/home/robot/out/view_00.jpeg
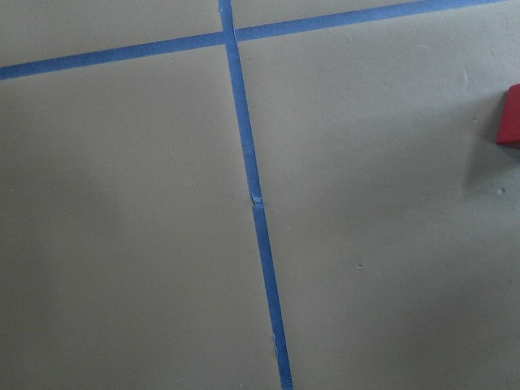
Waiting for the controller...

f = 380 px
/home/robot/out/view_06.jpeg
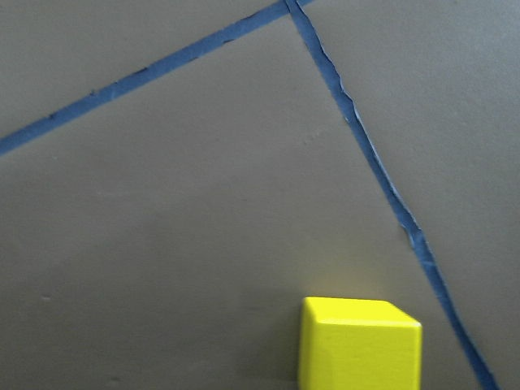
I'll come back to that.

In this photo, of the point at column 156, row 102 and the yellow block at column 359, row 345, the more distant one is the point at column 156, row 102.
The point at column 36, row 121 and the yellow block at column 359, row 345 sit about 225 mm from each other.
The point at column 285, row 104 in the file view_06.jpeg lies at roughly 232 mm from the camera.
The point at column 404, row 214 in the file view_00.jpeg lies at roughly 318 mm from the camera.
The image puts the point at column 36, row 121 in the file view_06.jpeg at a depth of 233 mm.
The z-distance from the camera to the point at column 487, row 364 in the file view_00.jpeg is 329 mm.
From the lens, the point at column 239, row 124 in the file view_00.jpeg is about 309 mm away.
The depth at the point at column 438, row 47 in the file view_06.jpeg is 234 mm.
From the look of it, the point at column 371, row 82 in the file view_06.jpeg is 233 mm from the camera.
